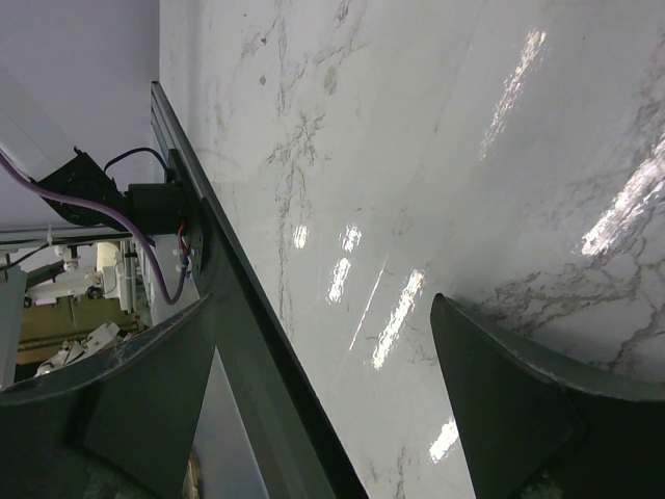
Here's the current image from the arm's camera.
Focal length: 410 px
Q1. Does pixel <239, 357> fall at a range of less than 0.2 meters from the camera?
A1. No

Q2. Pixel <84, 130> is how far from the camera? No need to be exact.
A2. 0.68 meters or so.

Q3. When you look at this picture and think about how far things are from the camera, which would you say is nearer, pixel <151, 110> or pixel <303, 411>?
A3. Going with pixel <303, 411>.

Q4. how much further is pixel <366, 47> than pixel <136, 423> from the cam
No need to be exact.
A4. Roughly 0.09 meters farther from the camera.

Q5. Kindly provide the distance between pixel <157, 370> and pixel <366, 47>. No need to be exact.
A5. 0.15 meters or so.

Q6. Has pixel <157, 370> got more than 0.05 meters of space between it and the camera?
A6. Yes

